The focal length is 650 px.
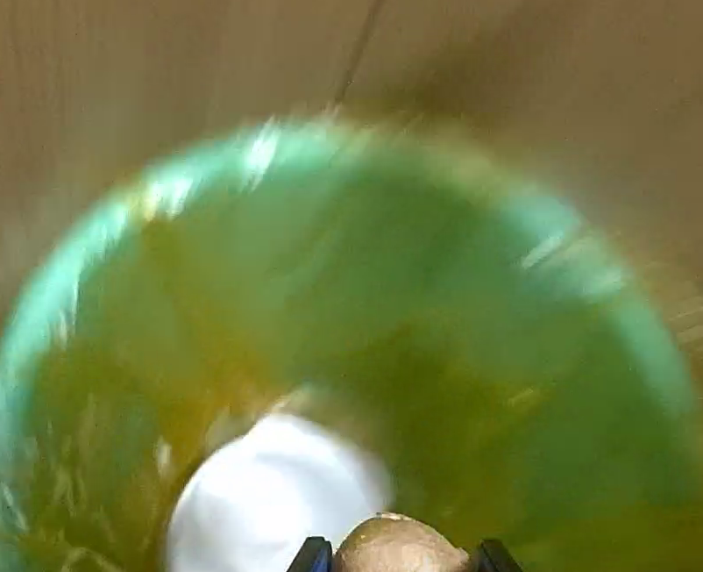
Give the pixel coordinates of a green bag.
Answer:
(344, 308)

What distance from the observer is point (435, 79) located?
0.957 feet

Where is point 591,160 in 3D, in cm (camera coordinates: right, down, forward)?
(11.1, -6.2, 29.2)

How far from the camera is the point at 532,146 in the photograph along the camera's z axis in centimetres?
30.1

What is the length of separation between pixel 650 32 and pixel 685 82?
2.7cm

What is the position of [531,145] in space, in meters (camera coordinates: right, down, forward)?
(0.084, -0.069, 0.300)

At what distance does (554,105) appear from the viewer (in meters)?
0.277

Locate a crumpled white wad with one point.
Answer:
[274,494]

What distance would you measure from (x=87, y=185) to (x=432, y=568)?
7.47 inches

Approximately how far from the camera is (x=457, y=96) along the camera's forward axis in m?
0.295

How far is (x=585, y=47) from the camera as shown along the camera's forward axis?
0.248 metres

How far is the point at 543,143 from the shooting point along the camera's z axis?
0.296m

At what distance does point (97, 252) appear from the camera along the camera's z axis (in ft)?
0.853

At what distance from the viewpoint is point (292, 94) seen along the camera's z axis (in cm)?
29.7

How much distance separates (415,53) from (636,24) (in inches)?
3.87

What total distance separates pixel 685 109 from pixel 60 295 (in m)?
0.270
